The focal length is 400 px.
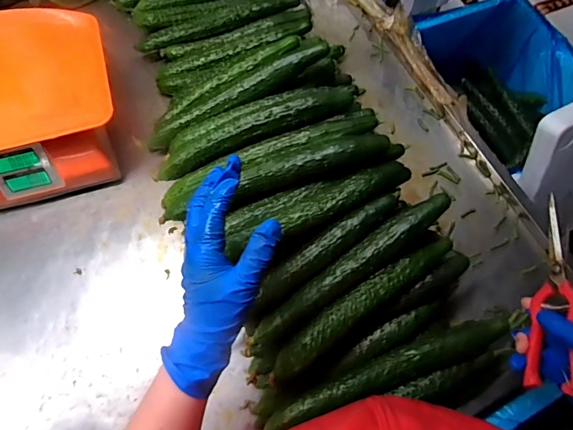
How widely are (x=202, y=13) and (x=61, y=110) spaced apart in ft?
1.008

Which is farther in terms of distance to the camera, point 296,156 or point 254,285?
point 296,156

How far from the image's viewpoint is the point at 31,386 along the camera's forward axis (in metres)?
0.526

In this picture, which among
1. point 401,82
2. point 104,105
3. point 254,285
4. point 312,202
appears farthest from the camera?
point 401,82

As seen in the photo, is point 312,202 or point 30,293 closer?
point 312,202

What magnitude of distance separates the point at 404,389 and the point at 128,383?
353 mm

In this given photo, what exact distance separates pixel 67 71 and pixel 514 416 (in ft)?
2.504

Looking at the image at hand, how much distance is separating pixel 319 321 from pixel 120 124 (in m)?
0.484

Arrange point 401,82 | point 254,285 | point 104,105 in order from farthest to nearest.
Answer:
point 401,82, point 104,105, point 254,285

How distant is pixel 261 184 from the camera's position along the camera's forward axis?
45.6cm

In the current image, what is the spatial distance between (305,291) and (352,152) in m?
0.164

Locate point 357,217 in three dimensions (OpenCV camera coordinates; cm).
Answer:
(8.0, 0.3, 44.7)

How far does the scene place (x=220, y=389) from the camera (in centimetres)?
51.8

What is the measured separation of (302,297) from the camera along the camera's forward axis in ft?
1.471

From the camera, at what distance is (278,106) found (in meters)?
0.487

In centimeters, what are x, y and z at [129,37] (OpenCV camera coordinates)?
(-28.5, -32.5, 73.5)

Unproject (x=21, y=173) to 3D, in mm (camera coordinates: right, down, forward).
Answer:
(-374, -59, 573)

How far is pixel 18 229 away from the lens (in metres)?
0.612

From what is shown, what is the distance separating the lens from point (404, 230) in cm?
43.2

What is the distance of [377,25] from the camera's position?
74.1 cm

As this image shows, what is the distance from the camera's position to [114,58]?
2.361 ft

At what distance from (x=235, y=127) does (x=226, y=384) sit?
1.082 feet

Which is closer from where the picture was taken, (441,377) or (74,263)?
(441,377)
